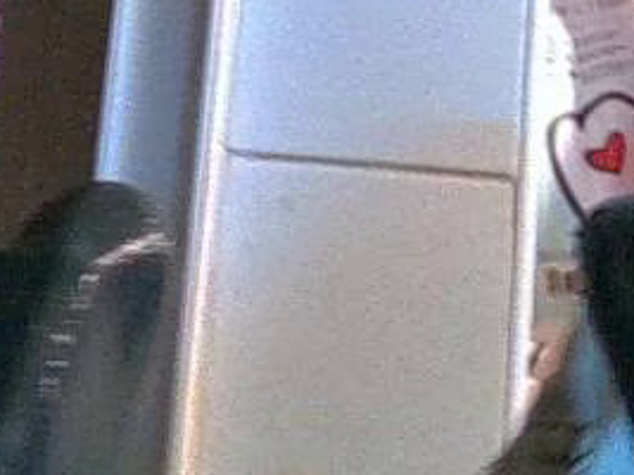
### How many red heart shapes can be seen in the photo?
There is one red heart shape.

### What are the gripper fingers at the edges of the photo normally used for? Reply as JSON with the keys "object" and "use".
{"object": "gripper fingers", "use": "grasping and holding things"}

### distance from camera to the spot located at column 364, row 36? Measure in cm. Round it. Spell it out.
forty-three centimetres

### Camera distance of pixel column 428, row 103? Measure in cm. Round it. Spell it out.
forty-three centimetres

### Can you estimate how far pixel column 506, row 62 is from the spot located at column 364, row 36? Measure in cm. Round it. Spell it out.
seven centimetres

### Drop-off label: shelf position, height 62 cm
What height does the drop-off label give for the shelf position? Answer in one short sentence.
The label gives a height of 62 cm.

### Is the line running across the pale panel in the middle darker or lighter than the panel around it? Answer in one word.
Darker

